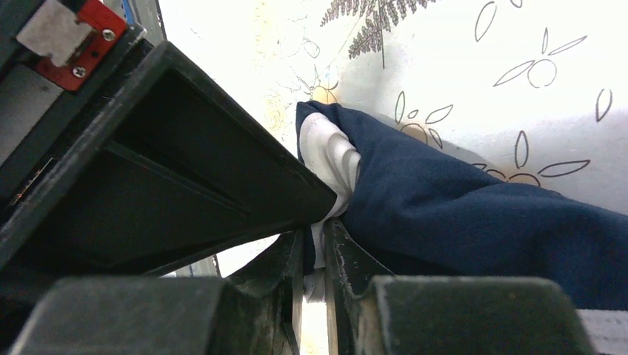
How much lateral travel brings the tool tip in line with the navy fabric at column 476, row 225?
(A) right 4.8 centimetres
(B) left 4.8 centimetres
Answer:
(A)
